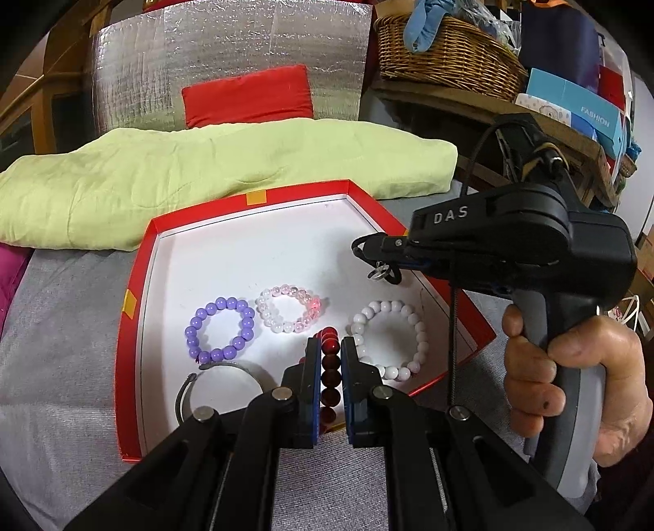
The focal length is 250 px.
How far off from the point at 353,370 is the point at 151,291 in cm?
20.9

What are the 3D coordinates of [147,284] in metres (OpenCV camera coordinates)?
(-0.179, 0.004, 0.204)

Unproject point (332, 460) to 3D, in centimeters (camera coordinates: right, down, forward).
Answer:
(0.4, 10.7, 12.1)

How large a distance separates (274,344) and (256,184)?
22.0cm

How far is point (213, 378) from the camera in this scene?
0.15 m

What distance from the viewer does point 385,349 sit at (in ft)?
0.58

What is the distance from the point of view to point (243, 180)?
0.948 feet

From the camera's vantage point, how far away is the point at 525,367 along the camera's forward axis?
0.285 feet

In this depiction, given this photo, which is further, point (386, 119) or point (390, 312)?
point (386, 119)

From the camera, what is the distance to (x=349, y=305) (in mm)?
204

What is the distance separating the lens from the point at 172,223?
0.856 ft

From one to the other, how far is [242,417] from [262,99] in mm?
822

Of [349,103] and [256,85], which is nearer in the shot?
[256,85]

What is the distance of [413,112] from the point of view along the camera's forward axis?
837 millimetres

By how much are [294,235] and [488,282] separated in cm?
20.4

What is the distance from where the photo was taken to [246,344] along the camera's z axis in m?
0.17

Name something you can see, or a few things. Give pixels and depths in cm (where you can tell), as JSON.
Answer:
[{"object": "pink-and-clear bead bracelet", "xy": [292, 309]}, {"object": "white bead bracelet", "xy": [388, 331]}, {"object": "red cushion", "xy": [249, 96], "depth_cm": 59.1}, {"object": "small metal ring", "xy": [380, 274]}, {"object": "folded light-green blanket", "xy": [204, 180], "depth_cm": 27.0}, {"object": "white floor", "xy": [178, 280], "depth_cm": 21.3}]

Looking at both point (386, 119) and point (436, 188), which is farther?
point (386, 119)
